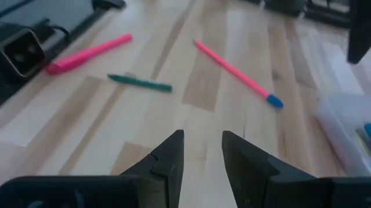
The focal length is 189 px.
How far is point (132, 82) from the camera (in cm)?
25.5
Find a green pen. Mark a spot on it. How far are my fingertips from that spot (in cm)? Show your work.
Where the fingertips would meet: at (203, 137), depth ≈ 10.9 cm
Green pen: at (140, 82), depth ≈ 25.6 cm
Ahead = object depth − fingertip depth = 25.6 − 10.9 = 14.7 cm
Right of the fingertips ≈ -7.2 cm
Down from the fingertips ≈ -4.9 cm
Total distance = √(ahead² + right² + down²) = √(14.7² + (-7.2)² + (-4.9)²) = 17.1 cm
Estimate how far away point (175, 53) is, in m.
0.31
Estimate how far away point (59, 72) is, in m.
0.24
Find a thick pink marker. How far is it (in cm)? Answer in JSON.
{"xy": [86, 53], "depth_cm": 26.7}
